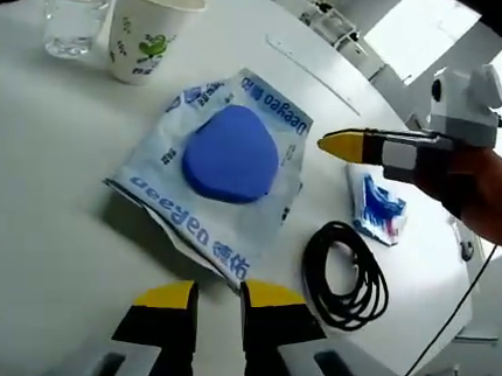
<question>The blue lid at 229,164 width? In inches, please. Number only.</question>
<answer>3</answer>
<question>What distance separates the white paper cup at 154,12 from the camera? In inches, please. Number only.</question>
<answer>5</answer>
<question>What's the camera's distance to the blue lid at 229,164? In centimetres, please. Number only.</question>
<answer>19</answer>
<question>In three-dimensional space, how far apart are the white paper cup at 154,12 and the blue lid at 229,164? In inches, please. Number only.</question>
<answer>5</answer>
